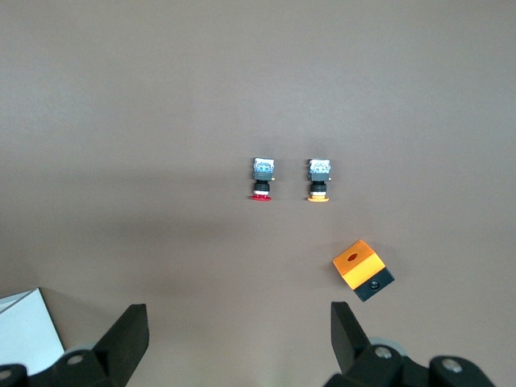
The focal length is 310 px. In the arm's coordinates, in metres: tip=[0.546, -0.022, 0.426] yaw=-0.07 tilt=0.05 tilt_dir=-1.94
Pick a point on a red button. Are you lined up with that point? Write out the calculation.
Red button: at (261, 179)
Spot straight below the gripper: (255, 191)
Offset right in the image: about 0.012 m
Offset up in the image: about 0.022 m
Image right, in the arm's axes = (cos(yaw), sin(yaw)) = (cos(-0.07), sin(-0.07)) = (0.998, -0.070)
Image up, in the arm's axes = (-sin(yaw), cos(yaw)) = (0.070, 0.998)
Move = offset right * image right + offset up * image up = 0.012 * (0.998, -0.070) + 0.022 * (0.070, 0.998) = (0.014, 0.021) m
Goal = tip + move = (0.546, -0.022) + (0.014, 0.021) = (0.560, -0.001) m
Distance to move = sqrt(0.014^2 + 0.021^2) = 0.025 m
Lined up (within 0.02 m)? 0.025 >= 0.02, so no
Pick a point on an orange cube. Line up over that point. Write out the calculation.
Orange cube: at (363, 271)
Spot straight below the gripper: (255, 191)
Offset right in the image: about 0.186 m
Offset up in the image: about -0.135 m
Image right, in the arm's axes = (cos(yaw), sin(yaw)) = (cos(-0.07), sin(-0.07)) = (0.998, -0.070)
Image up, in the arm's axes = (-sin(yaw), cos(yaw)) = (0.070, 0.998)
Move = offset right * image right + offset up * image up = 0.186 * (0.998, -0.070) + (-0.135) * (0.070, 0.998) = (0.176, -0.148) m
Goal = tip + move = (0.546, -0.022) + (0.176, -0.148) = (0.722, -0.170) m
Distance to move = sqrt(0.176^2 + (-0.148)^2) = 0.230 m
Lined up before the move (within 0.02 m)? 0.230 >= 0.02, so no
